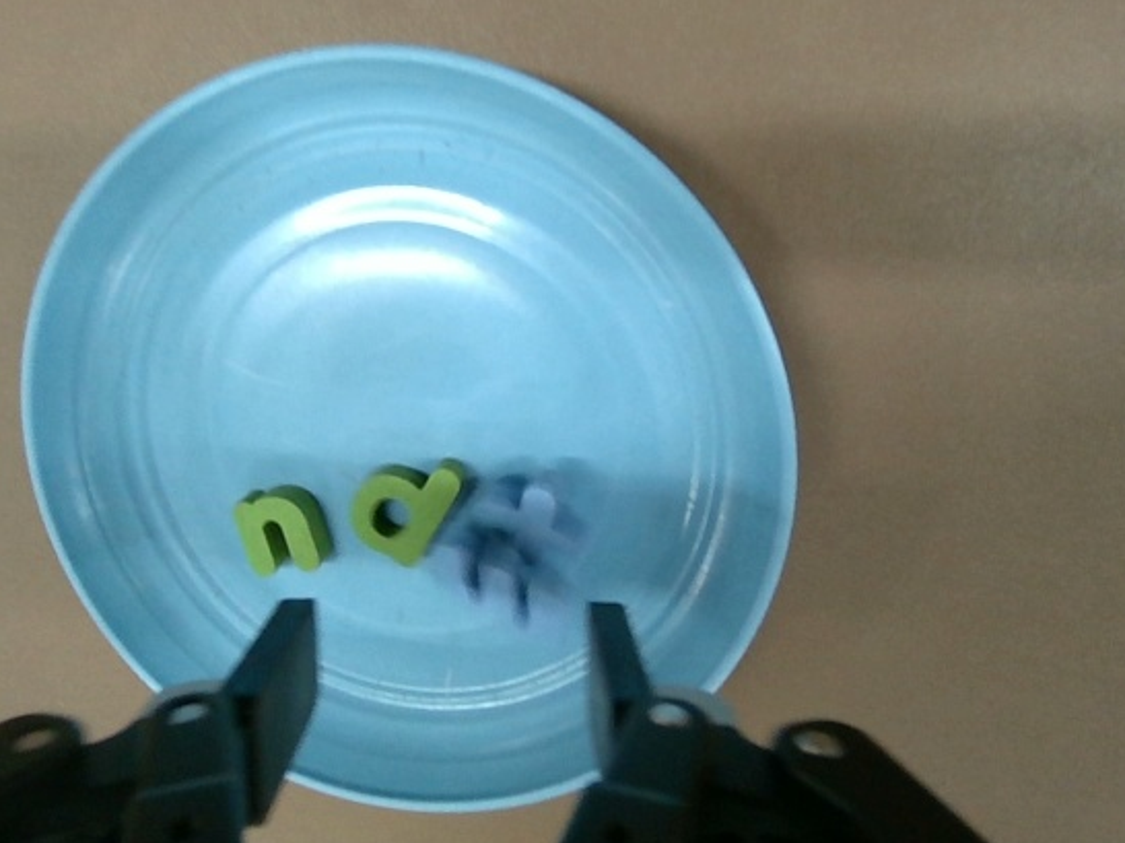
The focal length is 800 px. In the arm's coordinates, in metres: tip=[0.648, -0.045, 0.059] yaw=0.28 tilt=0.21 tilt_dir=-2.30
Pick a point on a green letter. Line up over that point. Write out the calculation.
Green letter: at (398, 512)
Where the gripper would land: (496, 556)
Error right in the image ≈ -0.028 m
Error up in the image ≈ 0.010 m
Image right, in the arm's axes = (cos(yaw), sin(yaw)) = (cos(0.28), sin(0.28)) = (0.961, 0.276)
Image up, in the arm's axes = (-sin(yaw), cos(yaw)) = (-0.276, 0.961)
Move = error right × image right + error up × image up = -0.028 × (0.961, 0.276) + 0.010 × (-0.276, 0.961) = (-0.030, 0.002) m
Target = tip + move = (0.648, -0.045) + (-0.030, 0.002) = (0.618, -0.043) m
Length of the move = √((-0.030)² + 0.002²) = 0.030 m
Lined up to begin with (within 0.02 m)? 0.030 ≥ 0.02, so no
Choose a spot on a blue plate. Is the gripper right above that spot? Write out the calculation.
Blue plate: at (357, 260)
Where the gripper would land: (496, 556)
Error right in the image ≈ -0.037 m
Error up in the image ≈ 0.079 m
Image right, in the arm's axes = (cos(yaw), sin(yaw)) = (cos(0.28), sin(0.28)) = (0.961, 0.276)
Image up, in the arm's axes = (-sin(yaw), cos(yaw)) = (-0.276, 0.961)
Move = error right × image right + error up × image up = -0.037 × (0.961, 0.276) + 0.079 × (-0.276, 0.961) = (-0.057, 0.066) m
Target = tip + move = (0.648, -0.045) + (-0.057, 0.066) = (0.591, 0.021) m
Length of the move = √((-0.057)² + 0.066²) = 0.087 m
Lined up (within 0.02 m)? 0.087 ≥ 0.02, so no
